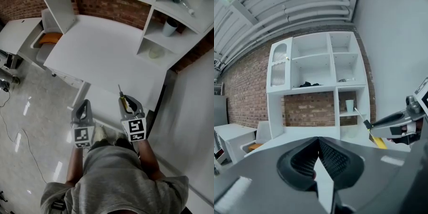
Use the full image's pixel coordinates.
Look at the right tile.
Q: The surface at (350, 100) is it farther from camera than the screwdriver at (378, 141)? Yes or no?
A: yes
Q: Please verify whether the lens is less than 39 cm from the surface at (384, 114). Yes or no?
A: no
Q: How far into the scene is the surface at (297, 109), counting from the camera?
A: 95.2 cm
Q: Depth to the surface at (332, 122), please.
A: 93.0 cm
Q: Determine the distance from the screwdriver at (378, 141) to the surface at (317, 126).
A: 83.8 cm
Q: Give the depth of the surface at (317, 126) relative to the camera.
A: 94.6 cm
